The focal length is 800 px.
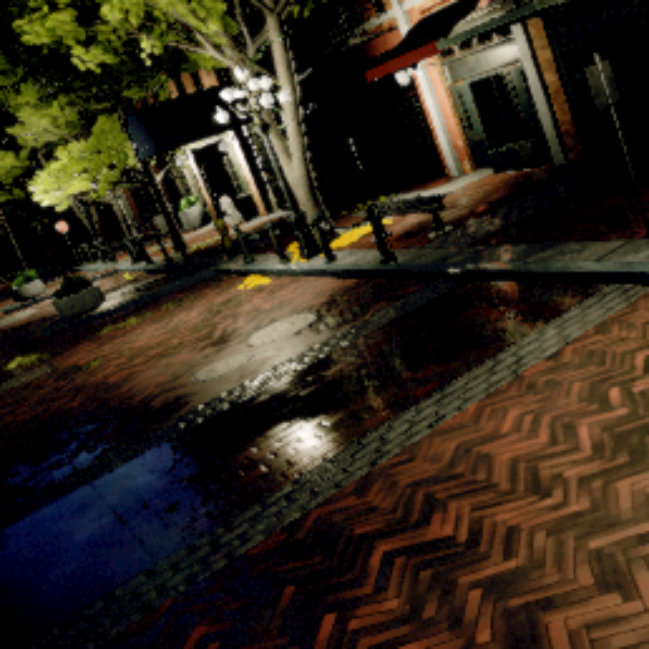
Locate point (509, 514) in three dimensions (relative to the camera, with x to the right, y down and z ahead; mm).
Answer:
(1085, 1077, 4652)

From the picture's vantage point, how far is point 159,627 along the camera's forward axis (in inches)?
203

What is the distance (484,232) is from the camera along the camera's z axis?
38.0ft

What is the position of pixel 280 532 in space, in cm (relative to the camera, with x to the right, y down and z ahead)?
(-25, 135, 565)

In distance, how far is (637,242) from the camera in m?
8.15

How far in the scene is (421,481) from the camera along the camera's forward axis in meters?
5.48

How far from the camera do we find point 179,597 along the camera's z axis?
5396 millimetres

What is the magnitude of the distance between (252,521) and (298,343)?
4.42 m

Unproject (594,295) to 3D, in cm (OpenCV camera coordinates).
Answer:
(265, -29, 756)

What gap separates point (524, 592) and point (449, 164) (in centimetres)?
1616

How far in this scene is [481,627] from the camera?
388cm

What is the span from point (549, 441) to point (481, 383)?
1439mm

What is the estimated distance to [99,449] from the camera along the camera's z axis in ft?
30.4

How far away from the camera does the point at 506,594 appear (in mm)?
4024

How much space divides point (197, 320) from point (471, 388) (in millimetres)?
8391

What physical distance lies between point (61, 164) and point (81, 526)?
17.9 m

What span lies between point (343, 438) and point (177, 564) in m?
1.59

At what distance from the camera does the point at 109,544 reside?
21.9ft
